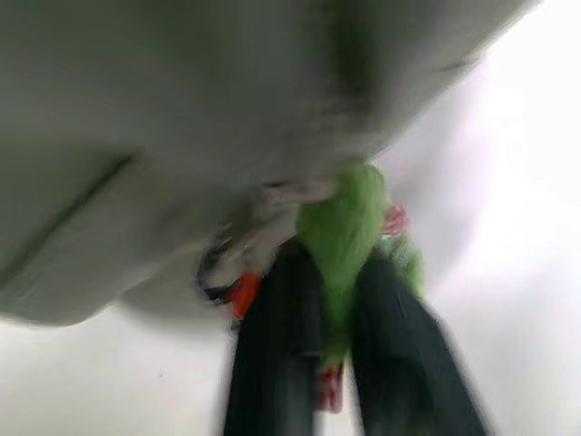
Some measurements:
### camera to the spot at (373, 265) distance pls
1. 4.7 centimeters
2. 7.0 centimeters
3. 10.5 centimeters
2.

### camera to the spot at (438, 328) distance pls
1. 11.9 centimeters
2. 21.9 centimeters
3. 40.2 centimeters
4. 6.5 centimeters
4.

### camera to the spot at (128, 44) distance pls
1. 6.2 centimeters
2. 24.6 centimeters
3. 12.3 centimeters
1.

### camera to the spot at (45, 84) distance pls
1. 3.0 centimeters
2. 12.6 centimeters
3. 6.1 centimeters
3.

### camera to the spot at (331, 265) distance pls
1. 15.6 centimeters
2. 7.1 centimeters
2.

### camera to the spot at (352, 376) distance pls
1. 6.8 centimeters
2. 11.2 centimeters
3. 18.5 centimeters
1.

